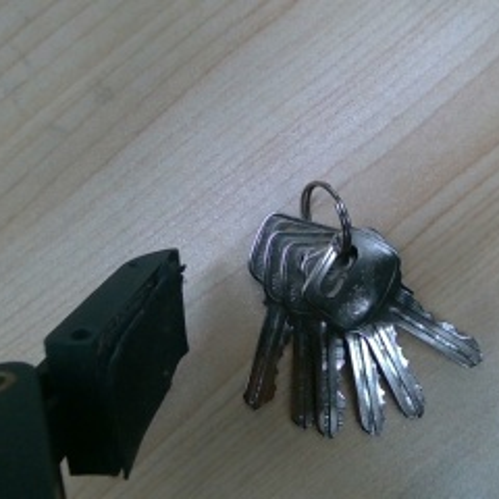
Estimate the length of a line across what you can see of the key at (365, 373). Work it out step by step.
Actual size ≈ 2.7 cm
Endpoints: (358, 333), (376, 433)
Size in pixels = √((376 − 358)² + (433 − 333)²) = 102 px
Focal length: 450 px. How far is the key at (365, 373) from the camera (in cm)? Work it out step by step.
Depth = focal length × actual size ÷ size in pixels = 450 × 2.7 ÷ 102 = 11.9 cm
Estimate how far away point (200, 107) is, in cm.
12.4
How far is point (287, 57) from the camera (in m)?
0.125
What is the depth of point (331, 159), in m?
0.123
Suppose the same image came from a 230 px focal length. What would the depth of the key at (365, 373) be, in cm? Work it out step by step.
Depth = focal length × actual size ÷ size in pixels = 230 × 2.7 ÷ 102 = 6.1 cm
